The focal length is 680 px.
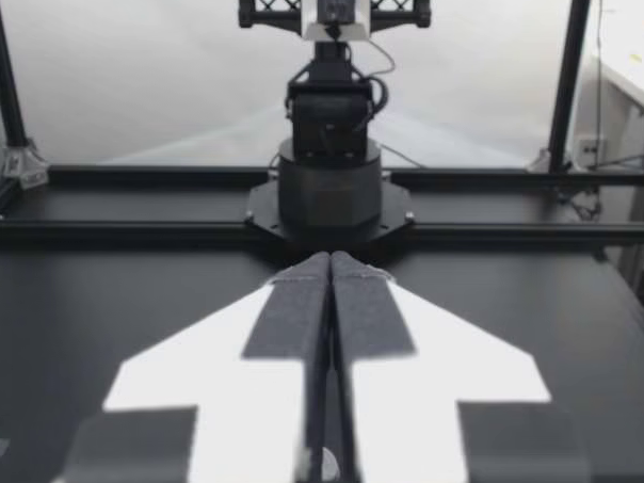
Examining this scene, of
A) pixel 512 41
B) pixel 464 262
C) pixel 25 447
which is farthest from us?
pixel 512 41

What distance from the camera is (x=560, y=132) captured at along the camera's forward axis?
3.037 feet

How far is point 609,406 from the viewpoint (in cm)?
53.5

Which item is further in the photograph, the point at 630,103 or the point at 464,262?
the point at 630,103

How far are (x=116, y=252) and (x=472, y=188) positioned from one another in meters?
0.458

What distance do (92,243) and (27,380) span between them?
23.6cm

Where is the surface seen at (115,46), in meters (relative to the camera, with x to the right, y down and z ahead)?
(-0.284, -0.269, 0.942)

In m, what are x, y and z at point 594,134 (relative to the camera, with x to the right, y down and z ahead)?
(0.426, -0.167, 1.053)

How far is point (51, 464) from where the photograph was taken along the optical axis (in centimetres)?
49.9

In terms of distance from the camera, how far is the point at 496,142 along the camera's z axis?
3.305ft

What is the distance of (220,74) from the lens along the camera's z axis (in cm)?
95.9

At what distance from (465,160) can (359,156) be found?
35.2 cm

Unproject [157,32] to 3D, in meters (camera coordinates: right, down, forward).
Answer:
(-0.225, -0.286, 0.932)

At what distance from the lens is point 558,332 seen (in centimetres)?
62.2

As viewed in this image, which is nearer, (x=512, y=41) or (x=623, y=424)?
(x=623, y=424)

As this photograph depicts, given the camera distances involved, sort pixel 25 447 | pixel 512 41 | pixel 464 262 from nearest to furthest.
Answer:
pixel 25 447
pixel 464 262
pixel 512 41

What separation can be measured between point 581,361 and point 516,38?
0.523m

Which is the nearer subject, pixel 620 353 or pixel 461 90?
pixel 620 353

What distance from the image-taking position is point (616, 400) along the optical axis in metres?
0.542

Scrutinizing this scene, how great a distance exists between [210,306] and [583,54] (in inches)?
25.96

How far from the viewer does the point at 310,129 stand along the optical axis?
68.2cm

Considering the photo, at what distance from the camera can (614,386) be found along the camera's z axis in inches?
21.91

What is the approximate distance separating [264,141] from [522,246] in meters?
0.424
